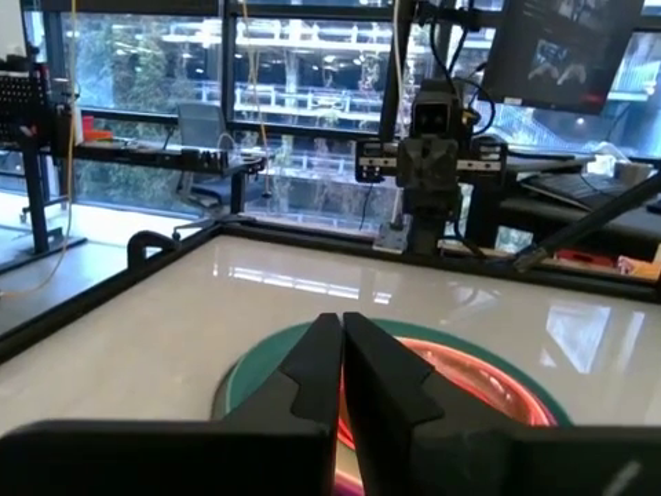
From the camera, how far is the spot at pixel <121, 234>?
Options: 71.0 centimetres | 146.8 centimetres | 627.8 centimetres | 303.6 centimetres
303.6 centimetres

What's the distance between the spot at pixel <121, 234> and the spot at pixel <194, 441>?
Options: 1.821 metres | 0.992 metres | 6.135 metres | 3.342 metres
3.342 metres

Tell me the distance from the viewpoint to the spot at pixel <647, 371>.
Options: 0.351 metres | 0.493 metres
0.493 metres

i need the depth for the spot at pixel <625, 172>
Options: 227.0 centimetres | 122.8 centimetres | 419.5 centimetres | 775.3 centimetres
122.8 centimetres

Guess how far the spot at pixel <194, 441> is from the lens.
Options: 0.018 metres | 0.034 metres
0.034 metres

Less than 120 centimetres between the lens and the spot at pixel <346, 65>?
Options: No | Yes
No

